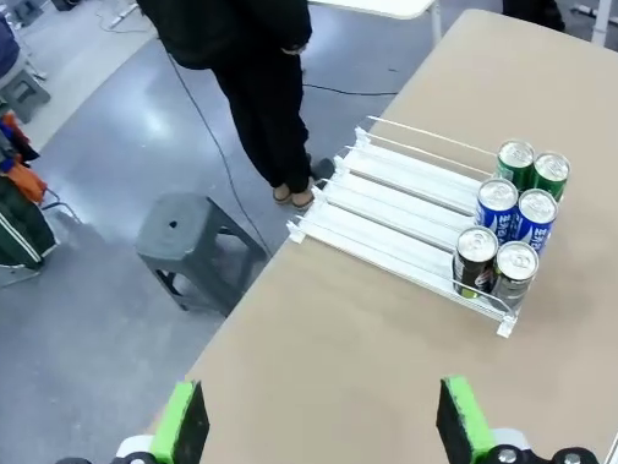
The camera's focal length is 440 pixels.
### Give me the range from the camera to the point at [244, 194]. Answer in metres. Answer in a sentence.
The camera sees the point at [244, 194] at a depth of 2.03 m.

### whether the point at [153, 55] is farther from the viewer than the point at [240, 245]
Yep.

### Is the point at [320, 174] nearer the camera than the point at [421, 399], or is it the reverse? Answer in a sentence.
In the depth comparison of the point at [320, 174] and the point at [421, 399], the closer one is the point at [421, 399].

